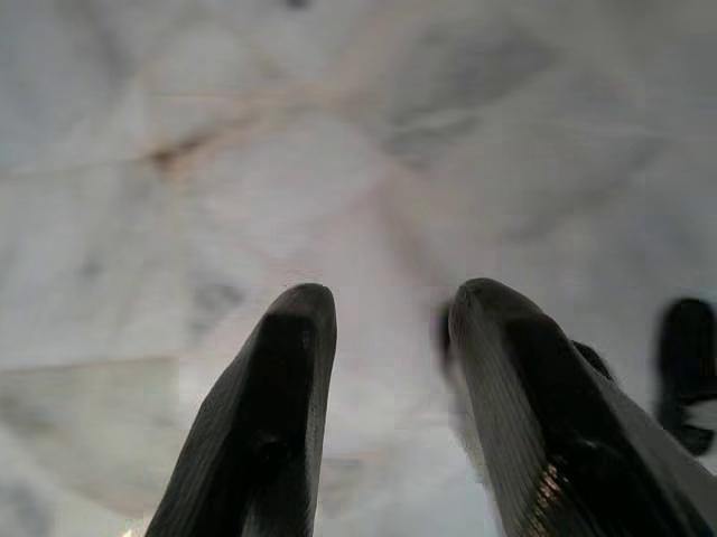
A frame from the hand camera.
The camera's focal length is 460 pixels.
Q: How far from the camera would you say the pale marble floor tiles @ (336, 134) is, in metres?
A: 0.819m.
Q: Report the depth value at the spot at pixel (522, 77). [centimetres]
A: 83.9cm.
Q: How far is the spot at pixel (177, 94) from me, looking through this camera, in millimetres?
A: 850mm.
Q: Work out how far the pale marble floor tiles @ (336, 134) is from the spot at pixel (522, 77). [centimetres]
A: 36.1cm.
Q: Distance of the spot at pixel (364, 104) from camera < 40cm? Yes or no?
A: No.
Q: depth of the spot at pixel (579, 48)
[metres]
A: 0.845m.
